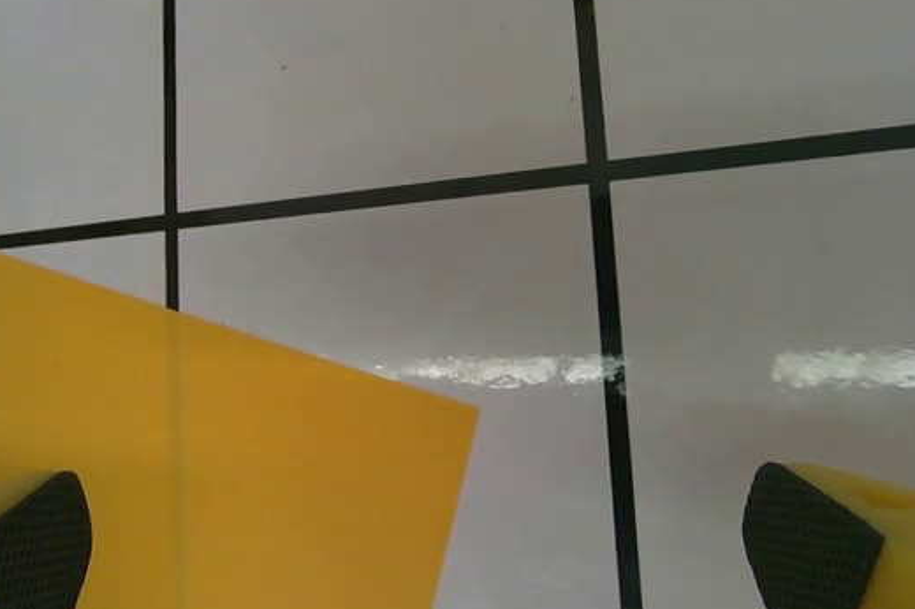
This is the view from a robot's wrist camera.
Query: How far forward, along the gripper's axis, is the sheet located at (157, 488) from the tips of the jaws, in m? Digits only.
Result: 0.052
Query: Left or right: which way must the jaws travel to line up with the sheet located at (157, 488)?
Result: left
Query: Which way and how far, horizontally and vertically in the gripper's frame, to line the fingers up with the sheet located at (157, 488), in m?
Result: 0.059 to the left, then 0.051 down
